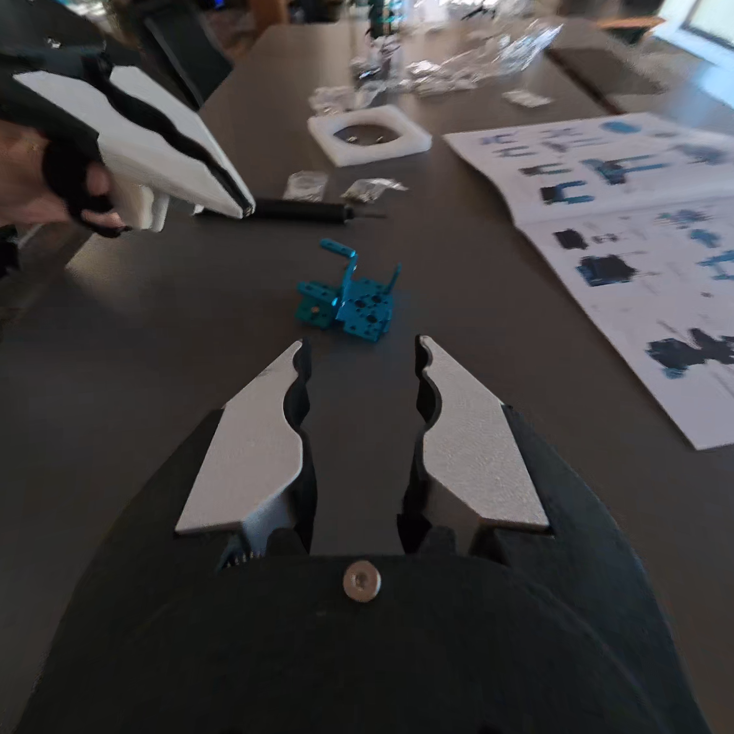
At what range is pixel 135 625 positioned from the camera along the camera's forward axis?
1.91 inches

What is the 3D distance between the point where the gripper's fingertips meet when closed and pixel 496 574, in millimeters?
115

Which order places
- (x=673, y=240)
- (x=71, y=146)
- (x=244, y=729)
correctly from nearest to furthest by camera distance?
(x=244, y=729)
(x=71, y=146)
(x=673, y=240)

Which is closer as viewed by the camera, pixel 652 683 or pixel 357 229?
pixel 652 683

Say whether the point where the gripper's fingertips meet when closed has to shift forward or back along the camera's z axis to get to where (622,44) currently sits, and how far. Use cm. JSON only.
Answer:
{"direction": "forward", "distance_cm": 45.6}

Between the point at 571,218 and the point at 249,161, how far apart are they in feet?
1.139

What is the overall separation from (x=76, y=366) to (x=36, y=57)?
0.160 meters

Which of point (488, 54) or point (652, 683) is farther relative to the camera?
point (488, 54)

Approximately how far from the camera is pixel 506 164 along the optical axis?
32.7cm

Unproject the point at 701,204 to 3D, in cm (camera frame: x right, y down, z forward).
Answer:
(31.3, -15.2, 28.8)

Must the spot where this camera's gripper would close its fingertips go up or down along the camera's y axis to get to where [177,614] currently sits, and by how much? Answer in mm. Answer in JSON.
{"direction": "down", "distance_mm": 51}

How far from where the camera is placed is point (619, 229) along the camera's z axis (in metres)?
0.270

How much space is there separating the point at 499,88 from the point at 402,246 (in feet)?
1.415

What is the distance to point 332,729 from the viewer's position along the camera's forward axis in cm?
3.7

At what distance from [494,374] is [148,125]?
24.7 centimetres

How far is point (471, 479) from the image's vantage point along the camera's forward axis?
7.1cm

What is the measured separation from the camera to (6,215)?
19.0 centimetres

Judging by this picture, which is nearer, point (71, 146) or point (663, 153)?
point (71, 146)

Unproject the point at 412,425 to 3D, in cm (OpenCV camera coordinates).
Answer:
(2.6, 3.4, 17.6)

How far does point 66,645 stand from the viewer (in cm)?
4.7

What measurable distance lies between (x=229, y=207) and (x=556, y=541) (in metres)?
0.194

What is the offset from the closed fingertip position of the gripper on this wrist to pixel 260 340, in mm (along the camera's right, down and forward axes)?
(-72, -5, 59)

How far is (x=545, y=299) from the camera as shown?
22.9 cm

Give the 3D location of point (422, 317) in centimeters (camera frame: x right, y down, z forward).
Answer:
(4.0, -3.6, 22.1)

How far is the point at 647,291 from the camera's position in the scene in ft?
0.755

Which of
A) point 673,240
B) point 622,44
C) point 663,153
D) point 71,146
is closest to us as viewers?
point 71,146

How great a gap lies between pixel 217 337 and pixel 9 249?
0.529 ft
